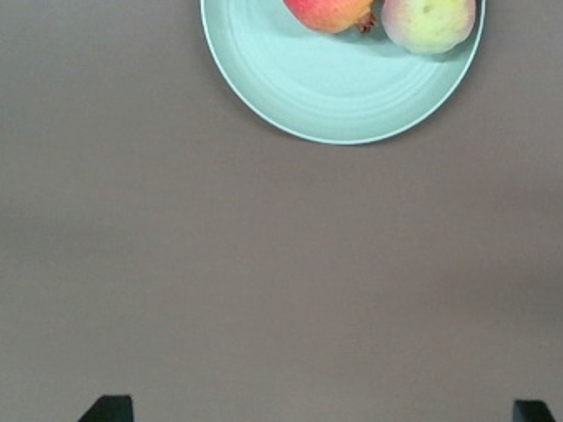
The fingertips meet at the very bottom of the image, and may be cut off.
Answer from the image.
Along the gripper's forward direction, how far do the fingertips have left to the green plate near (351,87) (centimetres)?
The forward offset of the green plate from the gripper's fingertips along the gripper's pointing direction is 39.4 cm.

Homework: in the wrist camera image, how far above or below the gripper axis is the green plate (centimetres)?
In the gripper's frame, the green plate sits relative to its pointing line, up or down, at 9.3 cm up.

